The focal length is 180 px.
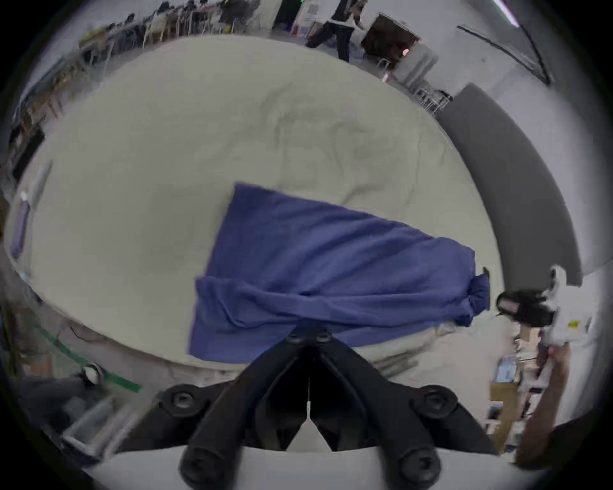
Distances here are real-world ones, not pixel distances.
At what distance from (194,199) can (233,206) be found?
5.1 cm

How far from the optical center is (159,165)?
18.0cm

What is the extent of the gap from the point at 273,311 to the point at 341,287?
8.7 centimetres

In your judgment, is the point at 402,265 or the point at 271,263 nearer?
the point at 271,263

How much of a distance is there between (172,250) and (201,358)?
0.12 meters

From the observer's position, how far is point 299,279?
0.20 meters

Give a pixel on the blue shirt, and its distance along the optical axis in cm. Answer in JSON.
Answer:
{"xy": [330, 265], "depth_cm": 21.8}

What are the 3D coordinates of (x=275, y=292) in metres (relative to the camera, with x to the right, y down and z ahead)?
(-0.033, 0.050, 0.186)

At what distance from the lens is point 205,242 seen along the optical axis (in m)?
0.18

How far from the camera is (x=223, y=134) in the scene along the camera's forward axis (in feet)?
0.76

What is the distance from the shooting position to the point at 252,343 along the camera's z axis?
0.530 feet

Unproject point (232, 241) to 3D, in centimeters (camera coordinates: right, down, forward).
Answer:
(-8.0, -0.4, 18.6)

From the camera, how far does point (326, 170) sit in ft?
0.89

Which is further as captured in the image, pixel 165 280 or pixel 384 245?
pixel 384 245

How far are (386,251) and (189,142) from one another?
0.34 metres

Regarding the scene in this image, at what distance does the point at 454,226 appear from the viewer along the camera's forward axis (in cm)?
39.7

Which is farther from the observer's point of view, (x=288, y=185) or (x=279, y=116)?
(x=279, y=116)

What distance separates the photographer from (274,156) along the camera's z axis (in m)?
0.25
